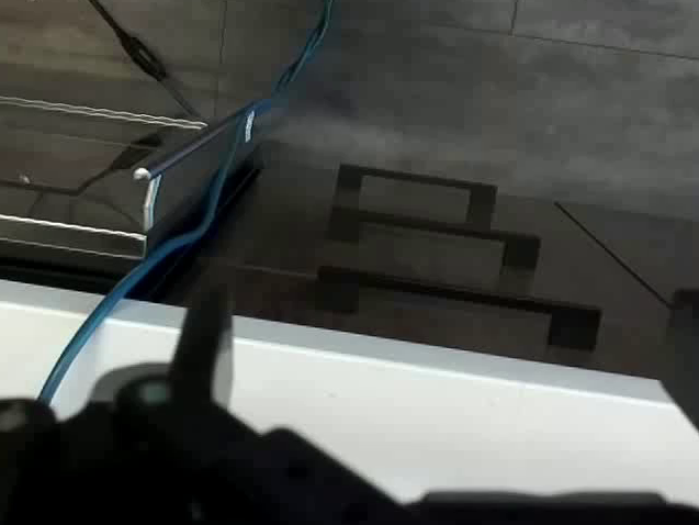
How far is the surface at (218,47) from where the picture was taken in cm? Round it. Reply in plain English. From the viewpoint of this photo, the surface at (218,47) is 133 centimeters away.
Who is nearer to the camera, the surface at (249,477) or the surface at (352,252)? Reply in plain English. Of the surface at (249,477) and the surface at (352,252), the shallower in depth is the surface at (249,477).
Is the surface at (221,234) farther from the camera than the surface at (539,390), or is it the other way around? Reply in plain English. Out of the surface at (221,234) and the surface at (539,390), the one further from the camera is the surface at (221,234).
Looking at this photo, what's the depth of the surface at (595,131) in cm? Round it. Reply in plain English. The range from the camera to the surface at (595,131) is 136 centimeters.
Is the gap between the camera and the surface at (646,301) smaller than 36 centimeters? (Y/N) N
Give an estimate of the distance between the surface at (218,47) and the surface at (352,252). Give it in cm. Round it. Reply in plain English. Measured in 3D, the distance from the surface at (218,47) to the surface at (352,252) is 68 centimeters.
